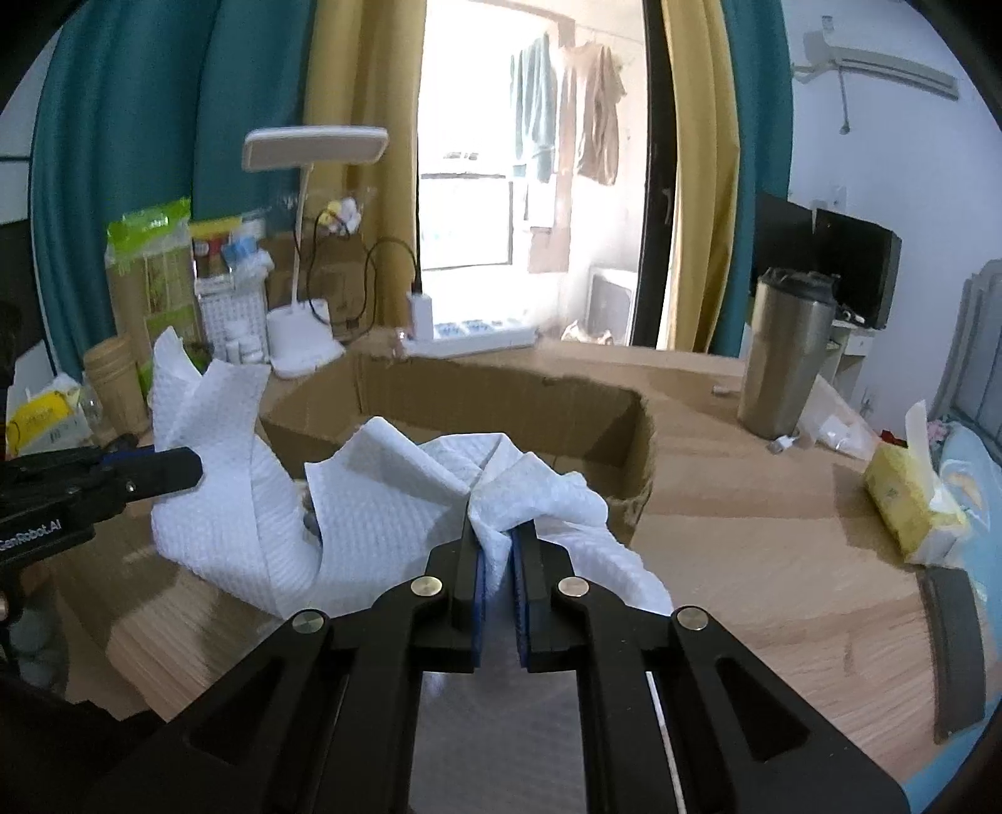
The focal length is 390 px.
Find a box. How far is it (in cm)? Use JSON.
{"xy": [589, 427], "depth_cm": 29.6}
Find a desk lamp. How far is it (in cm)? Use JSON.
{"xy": [300, 340], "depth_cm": 47.2}
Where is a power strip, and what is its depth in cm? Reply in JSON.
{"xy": [454, 337], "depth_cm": 50.0}
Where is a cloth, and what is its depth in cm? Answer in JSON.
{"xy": [533, 77], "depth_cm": 118.7}
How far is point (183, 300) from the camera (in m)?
0.385
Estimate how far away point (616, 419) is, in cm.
28.5
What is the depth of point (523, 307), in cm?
256.9
